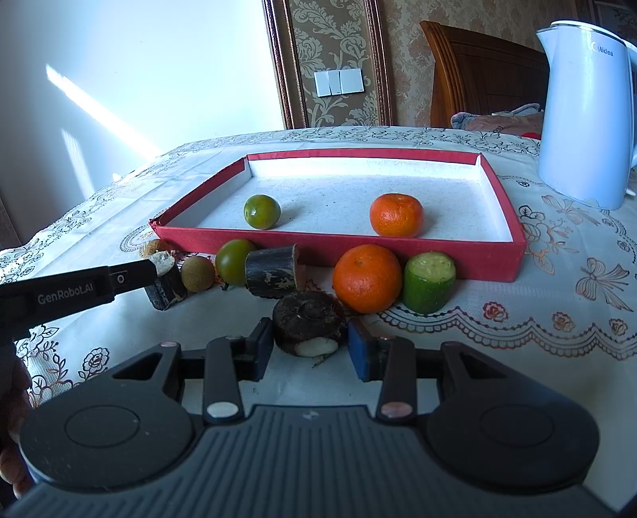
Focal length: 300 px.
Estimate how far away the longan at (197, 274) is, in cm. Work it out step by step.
True size ≈ 3.0 cm
Edges: (194, 254), (201, 292)
Size in pixels = √((201 − 194)² + (292 − 254)²) = 39 px
Distance = focal length × true size ÷ size in pixels = 300 × 3.0 ÷ 39 = 23.1 cm
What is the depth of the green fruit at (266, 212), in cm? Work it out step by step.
True size ≈ 3.5 cm
Edges: (243, 212), (280, 212)
Size in pixels = 280 − 243 = 37 px
Distance = focal length × true size ÷ size in pixels = 300 × 3.5 ÷ 37 = 28.4 cm
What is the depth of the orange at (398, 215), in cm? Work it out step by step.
True size ≈ 4.4 cm
Edges: (369, 215), (424, 215)
Size in pixels = 424 − 369 = 55 px
Distance = focal length × true size ÷ size in pixels = 300 × 4.4 ÷ 55 = 24.0 cm
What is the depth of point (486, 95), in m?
0.999
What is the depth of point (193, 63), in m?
0.779
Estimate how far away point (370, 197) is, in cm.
30.6
